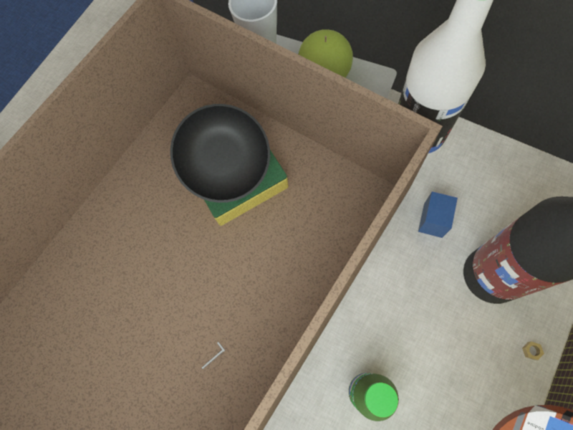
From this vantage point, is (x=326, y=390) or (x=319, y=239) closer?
(x=326, y=390)

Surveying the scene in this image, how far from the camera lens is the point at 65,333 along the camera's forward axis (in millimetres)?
592

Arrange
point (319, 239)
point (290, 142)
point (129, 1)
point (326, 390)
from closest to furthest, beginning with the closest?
point (326, 390) → point (319, 239) → point (290, 142) → point (129, 1)

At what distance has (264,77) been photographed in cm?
58.3

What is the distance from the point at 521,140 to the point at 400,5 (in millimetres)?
380

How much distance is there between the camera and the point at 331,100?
0.536m

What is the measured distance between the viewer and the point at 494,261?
19.06 inches

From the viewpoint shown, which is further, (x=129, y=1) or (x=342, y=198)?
(x=129, y=1)

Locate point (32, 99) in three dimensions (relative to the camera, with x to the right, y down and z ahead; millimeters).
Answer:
(-413, -188, 722)

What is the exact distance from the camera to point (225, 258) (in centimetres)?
61.1

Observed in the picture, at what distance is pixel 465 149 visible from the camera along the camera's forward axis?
25.34 inches

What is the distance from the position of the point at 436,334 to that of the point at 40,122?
542mm

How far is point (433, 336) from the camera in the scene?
0.563 m

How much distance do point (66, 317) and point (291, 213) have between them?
0.336 meters

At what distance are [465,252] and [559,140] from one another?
425 millimetres

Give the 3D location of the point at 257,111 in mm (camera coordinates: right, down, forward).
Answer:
(-45, -159, 683)

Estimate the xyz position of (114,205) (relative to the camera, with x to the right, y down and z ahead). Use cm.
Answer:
(-25.0, -1.4, 64.8)

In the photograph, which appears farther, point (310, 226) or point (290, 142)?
point (290, 142)

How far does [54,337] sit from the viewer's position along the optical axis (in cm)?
59.1

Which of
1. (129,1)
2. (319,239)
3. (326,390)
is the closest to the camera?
(326,390)

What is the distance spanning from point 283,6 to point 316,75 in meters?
0.485

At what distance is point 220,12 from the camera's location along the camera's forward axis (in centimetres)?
103.9

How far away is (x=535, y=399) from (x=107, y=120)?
2.132 feet
